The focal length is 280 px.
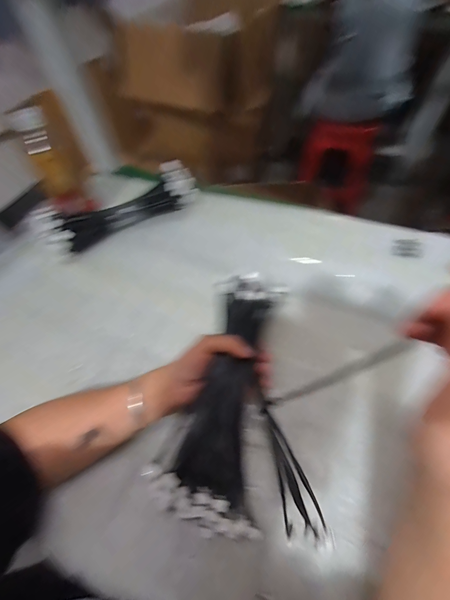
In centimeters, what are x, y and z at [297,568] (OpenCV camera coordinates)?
(6.8, 25.4, 26.5)

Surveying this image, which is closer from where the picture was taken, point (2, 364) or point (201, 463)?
point (201, 463)

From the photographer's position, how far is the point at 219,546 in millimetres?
278

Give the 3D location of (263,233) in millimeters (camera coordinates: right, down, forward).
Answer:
(64, -112, 468)

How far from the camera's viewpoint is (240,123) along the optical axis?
1396mm

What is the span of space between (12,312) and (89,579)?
0.367m

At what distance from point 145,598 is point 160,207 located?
0.528 m

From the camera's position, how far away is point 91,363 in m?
0.395

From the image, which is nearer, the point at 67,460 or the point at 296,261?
the point at 67,460

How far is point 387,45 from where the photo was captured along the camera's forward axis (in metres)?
1.073

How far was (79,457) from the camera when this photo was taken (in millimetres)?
292

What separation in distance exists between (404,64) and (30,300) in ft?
5.107

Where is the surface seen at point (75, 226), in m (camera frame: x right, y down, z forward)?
(-0.246, -0.122, 0.461)

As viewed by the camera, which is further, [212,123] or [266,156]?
[266,156]

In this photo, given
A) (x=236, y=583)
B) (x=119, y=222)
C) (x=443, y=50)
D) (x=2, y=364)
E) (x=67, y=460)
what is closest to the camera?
(x=236, y=583)

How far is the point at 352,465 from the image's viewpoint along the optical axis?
1.015 feet

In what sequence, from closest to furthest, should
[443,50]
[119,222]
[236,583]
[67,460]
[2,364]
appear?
[236,583], [67,460], [2,364], [119,222], [443,50]

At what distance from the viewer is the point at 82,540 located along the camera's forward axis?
0.913 feet

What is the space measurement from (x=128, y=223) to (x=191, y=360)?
0.322 meters

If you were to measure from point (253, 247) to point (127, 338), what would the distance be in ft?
0.797

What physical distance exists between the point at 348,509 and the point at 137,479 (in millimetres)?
226

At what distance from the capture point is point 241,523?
0.816 feet

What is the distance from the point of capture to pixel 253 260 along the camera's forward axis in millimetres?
457
